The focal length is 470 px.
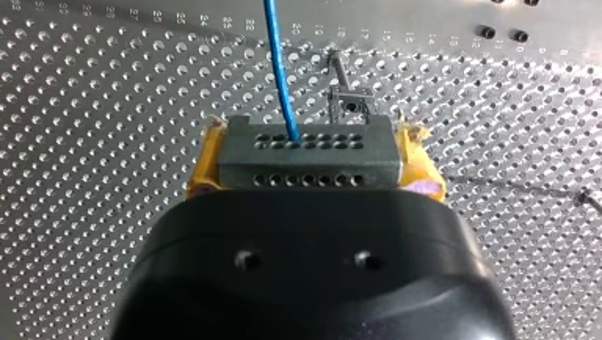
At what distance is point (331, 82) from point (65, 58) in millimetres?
242

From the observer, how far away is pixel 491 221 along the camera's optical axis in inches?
20.17

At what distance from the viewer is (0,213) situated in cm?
49.9

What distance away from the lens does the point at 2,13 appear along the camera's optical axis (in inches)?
15.89

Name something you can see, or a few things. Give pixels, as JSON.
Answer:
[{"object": "connector", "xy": [293, 130]}]

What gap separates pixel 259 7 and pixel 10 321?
1.608 feet

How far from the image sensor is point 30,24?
1.344 feet

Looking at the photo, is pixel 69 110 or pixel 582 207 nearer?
pixel 69 110

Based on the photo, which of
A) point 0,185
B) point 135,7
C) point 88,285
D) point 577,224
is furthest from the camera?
point 88,285

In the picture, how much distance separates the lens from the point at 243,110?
449 mm

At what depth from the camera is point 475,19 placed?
0.41 metres

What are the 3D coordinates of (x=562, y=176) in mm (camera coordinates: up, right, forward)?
(-7, 268, 488)

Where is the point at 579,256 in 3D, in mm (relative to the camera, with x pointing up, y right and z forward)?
(-97, 314, 536)

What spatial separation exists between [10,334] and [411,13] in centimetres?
60.0

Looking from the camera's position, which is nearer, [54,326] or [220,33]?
[220,33]

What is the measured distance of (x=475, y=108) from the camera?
0.45 meters

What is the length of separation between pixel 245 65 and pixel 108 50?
122mm

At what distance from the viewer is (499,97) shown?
17.58 inches
